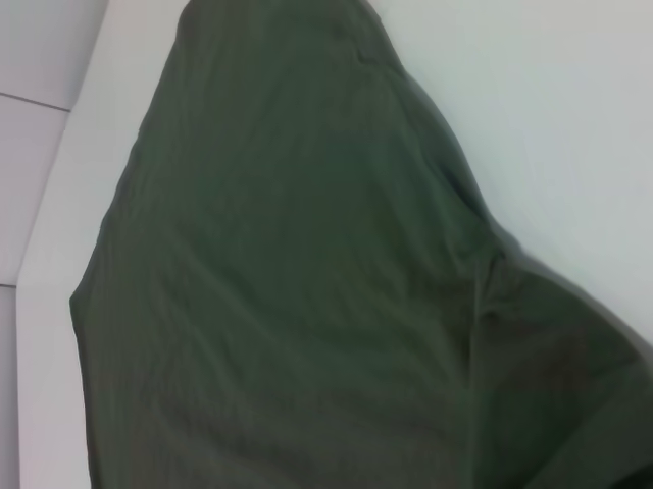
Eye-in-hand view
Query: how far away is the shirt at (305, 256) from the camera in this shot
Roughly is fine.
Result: around 0.33 meters
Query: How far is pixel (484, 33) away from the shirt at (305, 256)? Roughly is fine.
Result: around 0.15 meters
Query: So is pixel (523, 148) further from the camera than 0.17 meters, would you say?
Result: yes
